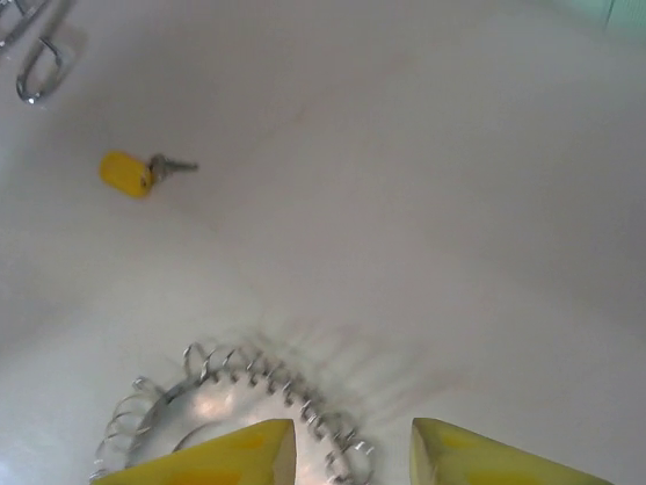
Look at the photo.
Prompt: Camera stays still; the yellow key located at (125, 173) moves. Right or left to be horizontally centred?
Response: Right.

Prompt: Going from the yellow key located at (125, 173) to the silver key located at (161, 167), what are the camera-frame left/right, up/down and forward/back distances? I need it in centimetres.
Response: 2.5 centimetres right / 0.2 centimetres up / 0.4 centimetres back.

